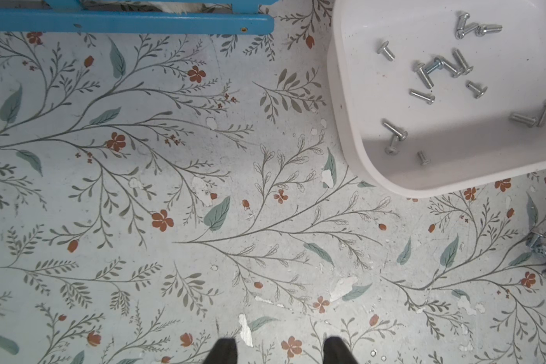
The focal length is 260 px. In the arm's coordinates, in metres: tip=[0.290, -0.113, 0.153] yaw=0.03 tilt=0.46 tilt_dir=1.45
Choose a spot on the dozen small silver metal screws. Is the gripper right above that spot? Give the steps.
Dozen small silver metal screws: at (438, 67)
Where the gripper would land: (275, 259)
Offset right in the picture ≈ 0.154 m
Offset up in the picture ≈ 0.167 m
Picture right, in the arm's axes = (cos(yaw), sin(yaw)) = (cos(0.03), sin(0.03)) = (1.000, 0.030)
Picture up, in the arm's axes = (-sin(yaw), cos(yaw)) = (-0.030, 1.000)
Move = offset right × picture right + offset up × picture up = 0.154 × (1.000, 0.030) + 0.167 × (-0.030, 1.000) = (0.149, 0.172) m
Target = tip + move = (0.290, -0.113) + (0.149, 0.172) = (0.439, 0.059) m
Distance to move = √(0.149² + 0.172²) = 0.228 m
Lined up (within 0.02 m)? 0.228 ≥ 0.02, so no
